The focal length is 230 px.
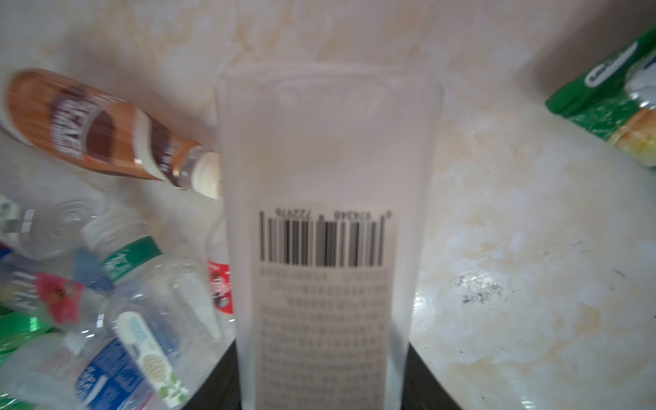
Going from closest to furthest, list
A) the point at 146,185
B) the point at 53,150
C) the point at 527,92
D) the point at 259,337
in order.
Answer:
the point at 259,337
the point at 527,92
the point at 53,150
the point at 146,185

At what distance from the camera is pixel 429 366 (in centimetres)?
18.5

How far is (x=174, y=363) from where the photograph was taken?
169mm

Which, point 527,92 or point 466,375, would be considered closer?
point 527,92

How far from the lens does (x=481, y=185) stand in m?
0.154

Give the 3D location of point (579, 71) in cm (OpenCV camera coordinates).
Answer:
(15.0, -6.6, 13.2)

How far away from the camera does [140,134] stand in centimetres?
16.2

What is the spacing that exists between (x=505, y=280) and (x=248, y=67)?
236 millimetres

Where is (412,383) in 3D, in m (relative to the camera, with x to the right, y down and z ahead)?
(0.025, 0.047, 0.060)

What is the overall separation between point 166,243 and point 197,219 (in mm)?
46

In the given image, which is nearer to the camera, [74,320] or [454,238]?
[454,238]

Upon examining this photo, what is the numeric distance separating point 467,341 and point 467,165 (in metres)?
0.125

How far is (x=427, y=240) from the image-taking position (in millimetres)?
168

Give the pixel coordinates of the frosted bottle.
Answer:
[326,149]

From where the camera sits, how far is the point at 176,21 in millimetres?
184

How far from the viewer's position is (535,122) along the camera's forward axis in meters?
0.141

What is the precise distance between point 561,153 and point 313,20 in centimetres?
17.8

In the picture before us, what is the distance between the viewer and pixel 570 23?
129mm
